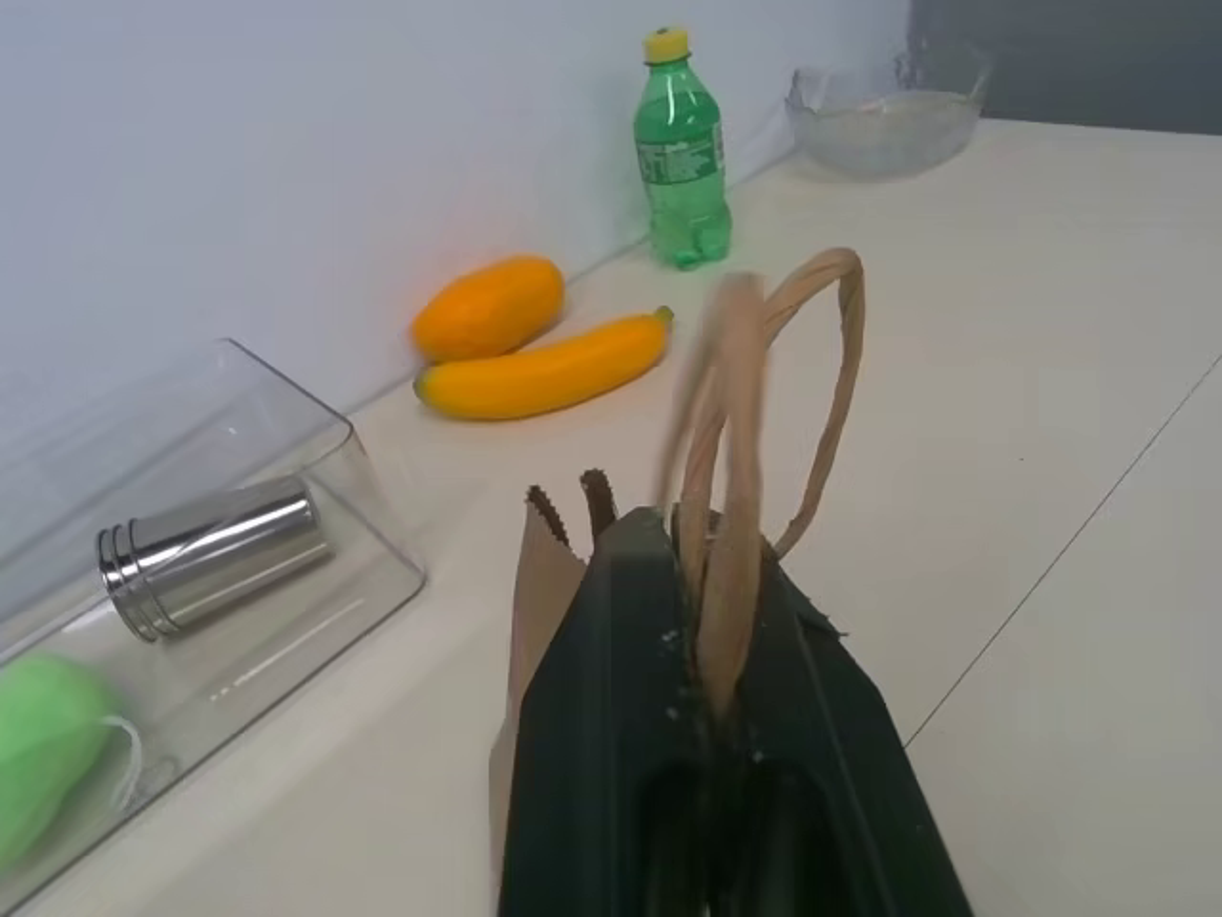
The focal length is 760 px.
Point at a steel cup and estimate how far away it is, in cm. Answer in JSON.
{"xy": [207, 558], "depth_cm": 35.2}
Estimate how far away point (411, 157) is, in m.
0.473
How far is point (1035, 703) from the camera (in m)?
0.259
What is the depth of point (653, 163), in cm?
52.4
